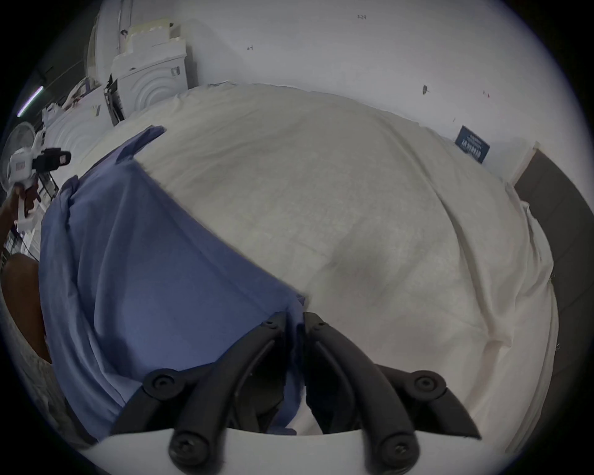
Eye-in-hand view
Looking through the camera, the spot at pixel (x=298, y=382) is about 8.0 centimetres away.
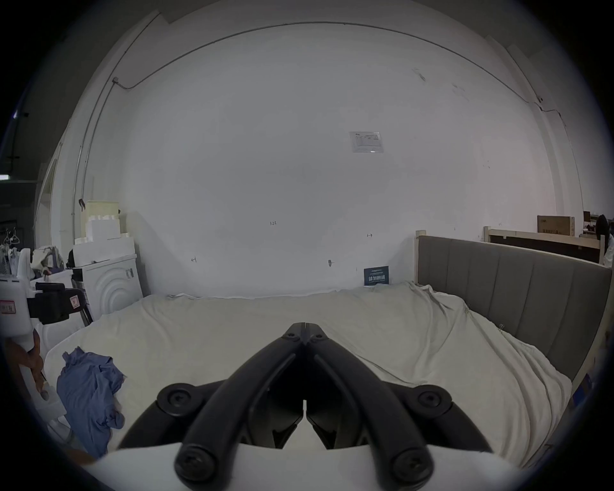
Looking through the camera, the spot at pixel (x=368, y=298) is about 88.5 centimetres away.
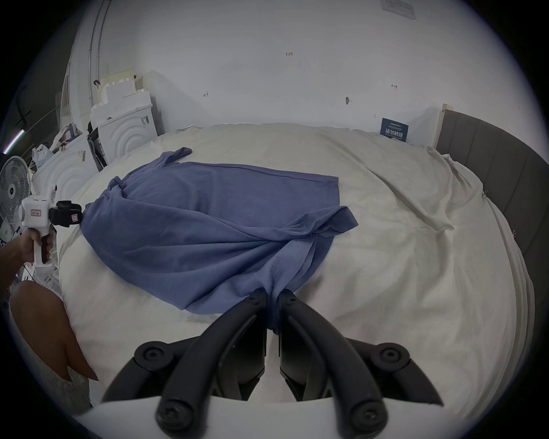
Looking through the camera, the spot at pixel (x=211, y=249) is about 17.0 centimetres away.
